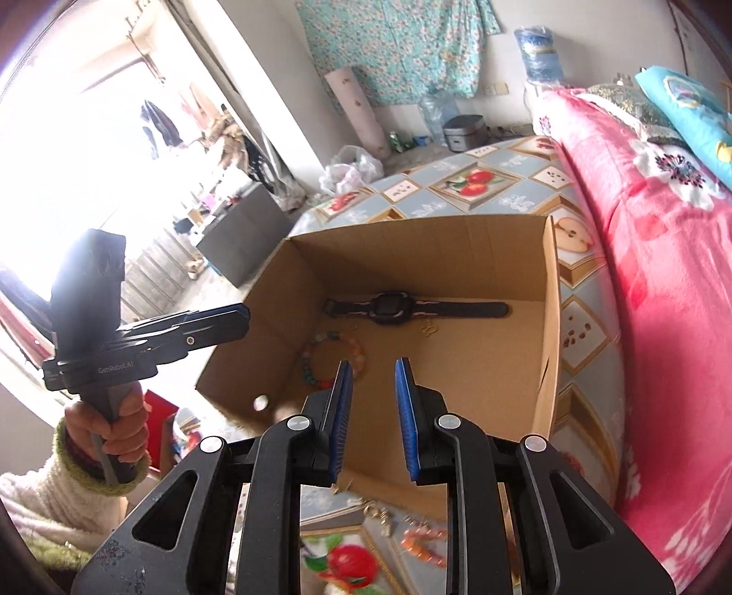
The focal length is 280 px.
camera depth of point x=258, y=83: 125.6 centimeters
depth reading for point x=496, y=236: 21.2 centimeters
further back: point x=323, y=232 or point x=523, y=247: point x=323, y=232
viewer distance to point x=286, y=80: 134.0 centimeters
